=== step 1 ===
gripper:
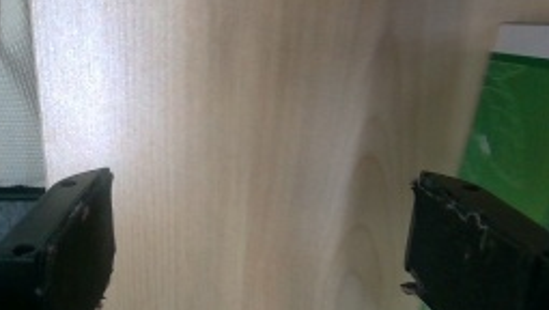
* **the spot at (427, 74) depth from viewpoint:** 18.0 centimetres.
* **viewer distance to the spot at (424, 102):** 18.3 centimetres.
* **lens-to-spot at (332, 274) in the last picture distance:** 19.9 centimetres.
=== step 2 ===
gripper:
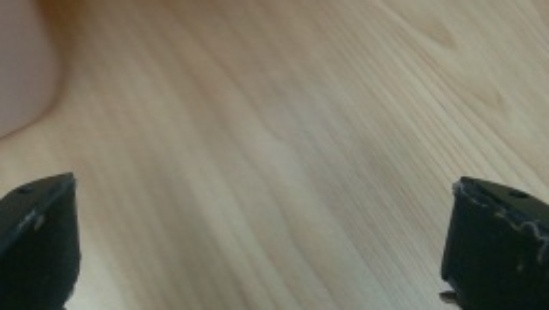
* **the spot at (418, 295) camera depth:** 18.1 centimetres.
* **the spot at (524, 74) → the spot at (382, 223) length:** 9.8 centimetres.
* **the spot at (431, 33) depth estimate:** 22.0 centimetres.
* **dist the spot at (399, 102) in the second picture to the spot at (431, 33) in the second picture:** 3.9 centimetres.
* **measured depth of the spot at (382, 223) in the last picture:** 18.8 centimetres.
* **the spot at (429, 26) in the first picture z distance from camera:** 17.4 centimetres.
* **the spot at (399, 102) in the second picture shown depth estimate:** 20.6 centimetres.
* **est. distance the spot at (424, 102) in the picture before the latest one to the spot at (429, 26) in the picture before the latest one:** 2.7 centimetres.
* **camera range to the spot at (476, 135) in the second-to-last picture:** 18.5 centimetres.
